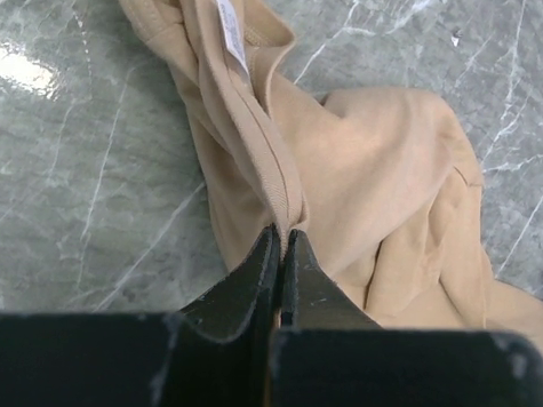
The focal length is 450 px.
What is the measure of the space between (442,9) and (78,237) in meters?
0.319

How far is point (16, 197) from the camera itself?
0.223m

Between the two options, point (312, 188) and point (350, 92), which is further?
point (350, 92)

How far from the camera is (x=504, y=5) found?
1.288ft

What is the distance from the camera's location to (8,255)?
224 mm

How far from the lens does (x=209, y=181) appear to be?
0.774 ft

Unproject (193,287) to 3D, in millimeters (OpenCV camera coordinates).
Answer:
(-46, 50, 273)

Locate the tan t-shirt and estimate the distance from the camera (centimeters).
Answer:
(376,161), 26.9 centimeters

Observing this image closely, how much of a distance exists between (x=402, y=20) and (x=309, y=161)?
0.164m

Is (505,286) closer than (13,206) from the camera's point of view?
No

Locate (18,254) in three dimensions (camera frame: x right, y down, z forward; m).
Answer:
(-0.122, 0.024, 0.226)

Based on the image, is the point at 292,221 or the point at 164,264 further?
the point at 164,264

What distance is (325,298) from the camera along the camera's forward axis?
88mm

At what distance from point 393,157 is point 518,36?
0.250 m

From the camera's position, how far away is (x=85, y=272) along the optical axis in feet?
0.794

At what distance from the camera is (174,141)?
0.257 meters

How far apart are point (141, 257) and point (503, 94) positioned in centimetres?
35.4

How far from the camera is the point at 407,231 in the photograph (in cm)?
32.9
